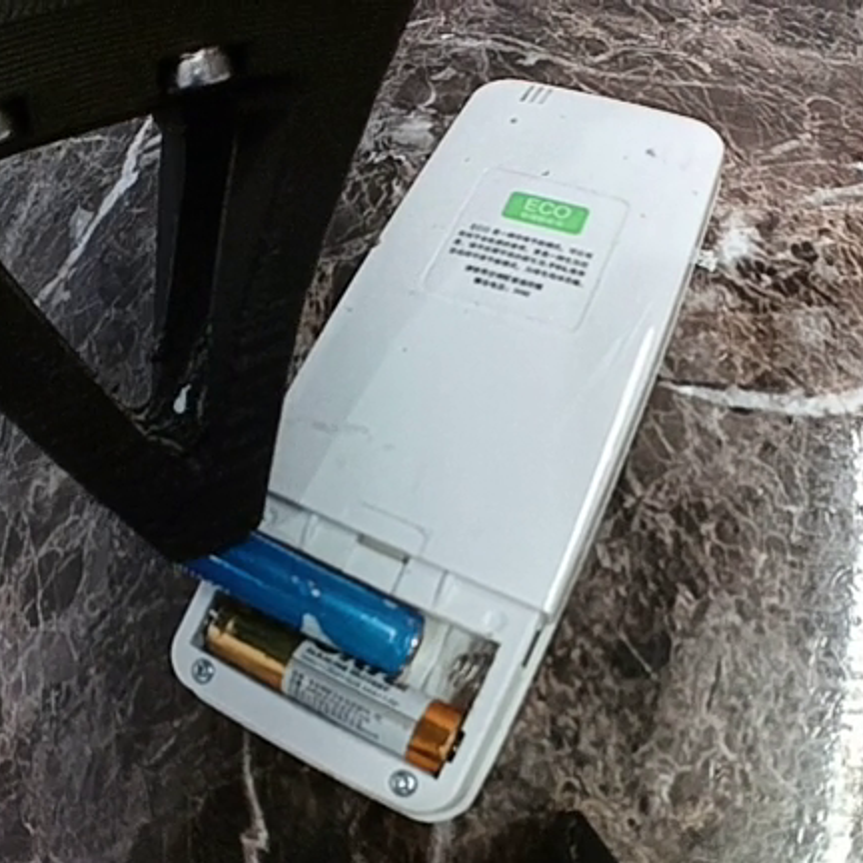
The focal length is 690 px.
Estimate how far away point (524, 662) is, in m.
0.10
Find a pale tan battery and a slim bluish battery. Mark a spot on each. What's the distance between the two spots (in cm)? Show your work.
Pale tan battery: at (402, 720), depth ≈ 9.3 cm
Slim bluish battery: at (264, 574), depth ≈ 10.0 cm
Difference in the image plane ≈ 2.9 cm
Depth difference = 10.0 - 9.3 = 0.7 cm
Distance = √(difference in the image plane² + depth difference²) = √(2.9² + 0.7²) = 3.0 cm
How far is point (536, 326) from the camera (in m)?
0.11
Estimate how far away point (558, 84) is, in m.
0.15
